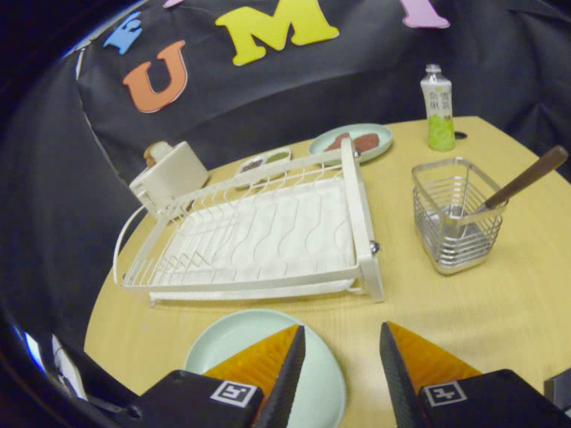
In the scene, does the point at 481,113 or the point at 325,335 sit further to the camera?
the point at 481,113

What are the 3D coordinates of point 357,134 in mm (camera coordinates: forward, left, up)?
(571, -175, 241)

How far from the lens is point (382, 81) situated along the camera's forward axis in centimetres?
59.5

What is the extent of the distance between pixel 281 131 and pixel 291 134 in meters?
0.04

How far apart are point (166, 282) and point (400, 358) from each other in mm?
428

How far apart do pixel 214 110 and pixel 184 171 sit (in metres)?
0.31

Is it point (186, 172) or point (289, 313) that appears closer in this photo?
point (289, 313)

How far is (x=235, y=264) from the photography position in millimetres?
349

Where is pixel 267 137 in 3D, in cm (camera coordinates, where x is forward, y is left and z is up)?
(80.5, 7.6, 30.9)

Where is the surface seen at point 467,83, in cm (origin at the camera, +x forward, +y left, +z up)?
(49.7, -54.9, 53.4)

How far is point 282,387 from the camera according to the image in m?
0.07

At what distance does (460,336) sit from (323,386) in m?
0.14

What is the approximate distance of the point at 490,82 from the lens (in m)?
0.45

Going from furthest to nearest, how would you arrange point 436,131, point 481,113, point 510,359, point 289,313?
1. point 481,113
2. point 436,131
3. point 289,313
4. point 510,359

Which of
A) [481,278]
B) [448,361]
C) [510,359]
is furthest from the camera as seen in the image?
[481,278]

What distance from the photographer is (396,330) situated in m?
0.11

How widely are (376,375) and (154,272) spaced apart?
44.9cm

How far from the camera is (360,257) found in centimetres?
17.2

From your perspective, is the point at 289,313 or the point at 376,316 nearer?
the point at 376,316

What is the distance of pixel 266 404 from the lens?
6.0 cm

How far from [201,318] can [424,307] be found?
29.5 cm

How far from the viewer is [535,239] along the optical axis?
170mm

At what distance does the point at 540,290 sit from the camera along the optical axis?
0.413 feet
